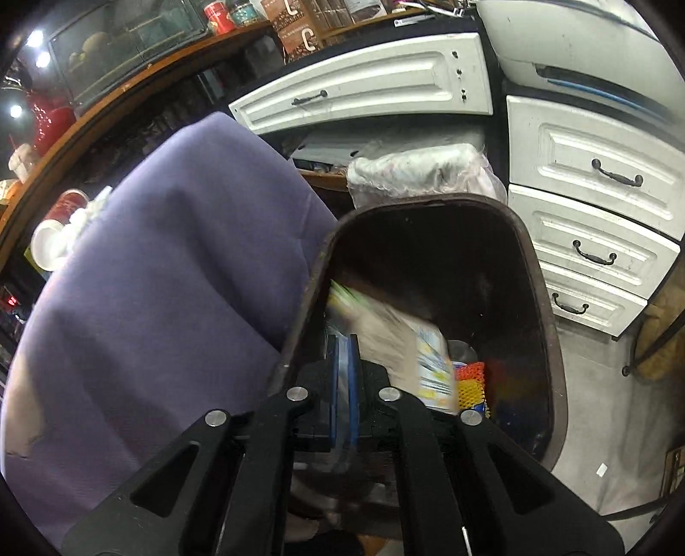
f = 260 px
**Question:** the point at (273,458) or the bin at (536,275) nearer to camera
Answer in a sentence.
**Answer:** When the point at (273,458) and the bin at (536,275) are compared by distance to the camera, the closer is the point at (273,458).

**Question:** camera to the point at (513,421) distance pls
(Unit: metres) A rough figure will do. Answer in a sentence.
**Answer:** The distance between the lens and the point at (513,421) is 0.17 metres.

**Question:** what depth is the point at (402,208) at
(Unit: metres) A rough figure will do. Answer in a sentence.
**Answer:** The z-distance from the camera to the point at (402,208) is 0.29 metres.

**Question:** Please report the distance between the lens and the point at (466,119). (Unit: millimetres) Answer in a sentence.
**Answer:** The point at (466,119) is at a depth of 412 millimetres.

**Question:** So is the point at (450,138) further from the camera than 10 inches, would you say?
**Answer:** yes

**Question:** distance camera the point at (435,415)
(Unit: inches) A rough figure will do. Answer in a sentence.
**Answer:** The estimated depth of the point at (435,415) from the camera is 3 inches.

